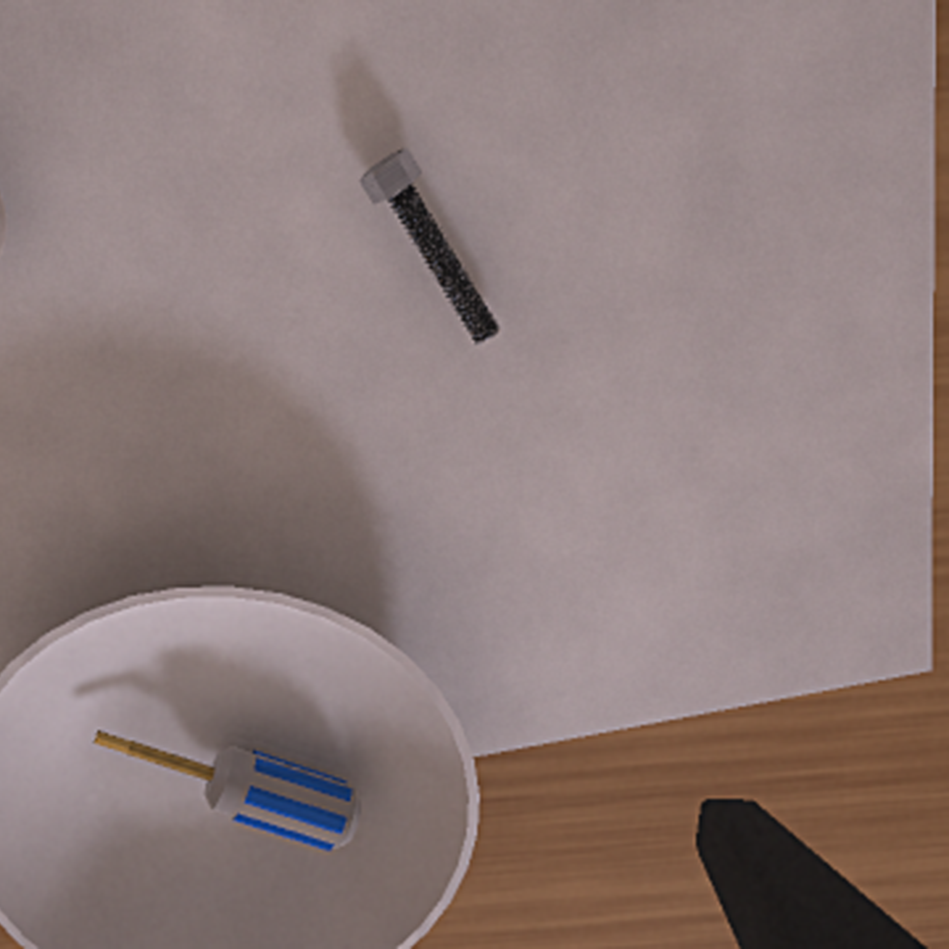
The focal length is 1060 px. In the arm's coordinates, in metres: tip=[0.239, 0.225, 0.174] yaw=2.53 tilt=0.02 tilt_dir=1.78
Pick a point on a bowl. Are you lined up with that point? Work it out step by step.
Bowl: at (154, 834)
Where the gripper would land: (302, 336)
Offset right in the image ≈ -0.050 m
Offset up in the image ≈ -0.161 m
Image right, in the arm's axes = (cos(yaw), sin(yaw)) = (cos(2.53), sin(2.53)) = (-0.819, 0.574)
Image up, in the arm's axes = (-sin(yaw), cos(yaw)) = (-0.574, -0.819)
Move = offset right × image right + offset up × image up = -0.050 × (-0.819, 0.574) + (-0.161) × (-0.574, -0.819) = (0.133, 0.103) m
Target = tip + move = (0.239, 0.225) + (0.133, 0.103) = (0.372, 0.328) m
Distance to move = √(0.133² + 0.103²) = 0.168 m
Lined up (within 0.02 m)? 0.168 ≥ 0.02, so no
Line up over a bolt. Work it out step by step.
Bolt: at (428, 238)
Where the gripper would land: (302, 336)
Offset right in the image ≈ 0.032 m
Offset up in the image ≈ 0.027 m
Image right, in the arm's axes = (cos(yaw), sin(yaw)) = (cos(2.53), sin(2.53)) = (-0.819, 0.574)
Image up, in the arm's axes = (-sin(yaw), cos(yaw)) = (-0.574, -0.819)
Move = offset right × image right + offset up × image up = 0.032 × (-0.819, 0.574) + 0.027 × (-0.574, -0.819) = (-0.042, -0.004) m
Target = tip + move = (0.239, 0.225) + (-0.042, -0.004) = (0.197, 0.221) m
Distance to move = √((-0.042)² + (-0.004)²) = 0.042 m
Lined up to begin with (within 0.02 m)? 0.042 ≥ 0.02, so no
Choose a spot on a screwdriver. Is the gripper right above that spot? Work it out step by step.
Screwdriver: at (264, 792)
Where the gripper would land: (302, 336)
Offset right in the image ≈ -0.013 m
Offset up in the image ≈ -0.130 m
Image right, in the arm's axes = (cos(yaw), sin(yaw)) = (cos(2.53), sin(2.53)) = (-0.819, 0.574)
Image up, in the arm's axes = (-sin(yaw), cos(yaw)) = (-0.574, -0.819)
Move = offset right × image right + offset up × image up = -0.013 × (-0.819, 0.574) + (-0.130) × (-0.574, -0.819) = (0.085, 0.099) m
Target = tip + move = (0.239, 0.225) + (0.085, 0.099) = (0.324, 0.324) m
Distance to move = √(0.085² + 0.099²) = 0.130 m
Lined up (within 0.02 m)? 0.130 ≥ 0.02, so no
